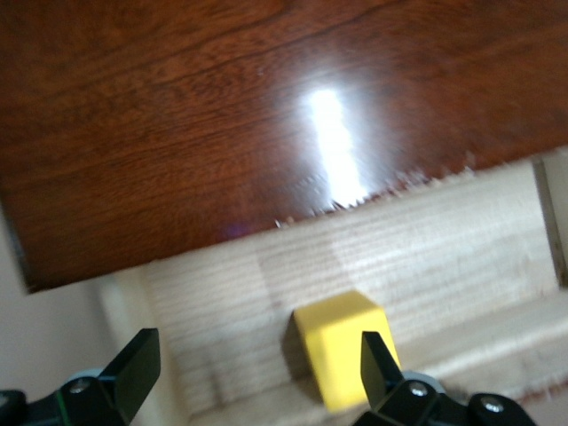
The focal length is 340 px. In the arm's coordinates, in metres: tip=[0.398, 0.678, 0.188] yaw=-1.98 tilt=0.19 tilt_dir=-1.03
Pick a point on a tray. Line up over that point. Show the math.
Tray: at (426, 240)
Where the gripper would land: (257, 305)
Error right in the image ~ 0.125 m
Error up in the image ~ 0.042 m
Image right, in the arm's axes = (cos(yaw), sin(yaw)) = (cos(-1.98), sin(-1.98)) = (-0.398, -0.917)
Image up, in the arm's axes = (-sin(yaw), cos(yaw)) = (0.917, -0.398)
Move = error right * image right + error up * image up = 0.125 * (-0.398, -0.917) + 0.042 * (0.917, -0.398) = (-0.011, -0.131) m
Goal = tip + move = (0.398, 0.678) + (-0.011, -0.131) = (0.387, 0.547) m
Length of the move = sqrt((-0.011)**2 + (-0.131)**2) = 0.131 m
Lined up before moving (within 0.02 m)? 0.131 >= 0.02, so no
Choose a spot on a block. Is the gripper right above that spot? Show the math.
Block: at (342, 343)
Where the gripper would land: (257, 305)
Error right in the image ~ 0.046 m
Error up in the image ~ -0.013 m
Image right, in the arm's axes = (cos(yaw), sin(yaw)) = (cos(-1.98), sin(-1.98)) = (-0.398, -0.917)
Image up, in the arm's axes = (-sin(yaw), cos(yaw)) = (0.917, -0.398)
Move = error right * image right + error up * image up = 0.046 * (-0.398, -0.917) + (-0.013) * (0.917, -0.398) = (-0.030, -0.037) m
Goal = tip + move = (0.398, 0.678) + (-0.030, -0.037) = (0.368, 0.641) m
Length of the move = sqrt((-0.030)**2 + (-0.037)**2) = 0.048 m
Lined up (within 0.02 m)? 0.048 >= 0.02, so no
